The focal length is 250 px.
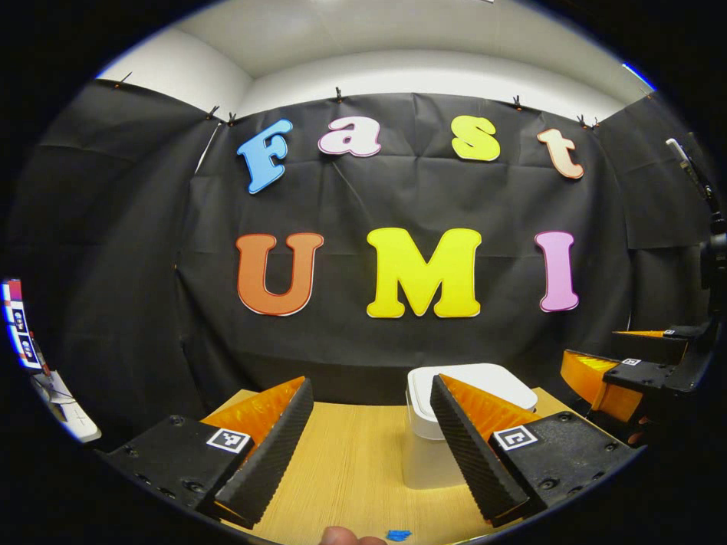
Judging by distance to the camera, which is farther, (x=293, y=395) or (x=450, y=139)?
(x=450, y=139)

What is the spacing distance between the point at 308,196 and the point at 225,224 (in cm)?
31.4

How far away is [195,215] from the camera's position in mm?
726

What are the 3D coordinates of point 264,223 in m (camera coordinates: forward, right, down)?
(0.716, -0.315, -0.177)

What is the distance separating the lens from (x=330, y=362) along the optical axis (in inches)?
24.76

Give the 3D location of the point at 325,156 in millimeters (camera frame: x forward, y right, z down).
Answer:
(716, -131, -435)

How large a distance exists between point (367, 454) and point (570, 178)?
1064 mm

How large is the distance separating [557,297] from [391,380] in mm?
556

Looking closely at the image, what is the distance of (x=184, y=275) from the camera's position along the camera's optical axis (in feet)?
2.293

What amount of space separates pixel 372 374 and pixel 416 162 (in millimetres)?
725

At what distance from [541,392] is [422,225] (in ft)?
2.331

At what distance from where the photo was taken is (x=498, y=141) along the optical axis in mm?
648

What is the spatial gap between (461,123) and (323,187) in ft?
1.861

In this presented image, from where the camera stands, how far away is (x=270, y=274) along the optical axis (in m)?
0.685

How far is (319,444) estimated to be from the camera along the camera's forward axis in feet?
1.341

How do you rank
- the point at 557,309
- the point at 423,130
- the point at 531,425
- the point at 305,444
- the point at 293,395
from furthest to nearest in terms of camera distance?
the point at 423,130 → the point at 557,309 → the point at 305,444 → the point at 293,395 → the point at 531,425

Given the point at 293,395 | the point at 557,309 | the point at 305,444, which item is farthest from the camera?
the point at 557,309

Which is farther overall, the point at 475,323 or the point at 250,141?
the point at 250,141

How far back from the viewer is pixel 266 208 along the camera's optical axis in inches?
28.41

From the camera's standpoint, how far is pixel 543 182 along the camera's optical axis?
56.6 cm

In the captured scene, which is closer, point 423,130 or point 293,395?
point 293,395

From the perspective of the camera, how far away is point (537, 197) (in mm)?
574

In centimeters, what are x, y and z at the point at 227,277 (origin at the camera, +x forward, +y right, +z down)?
(69.3, -43.7, 1.8)
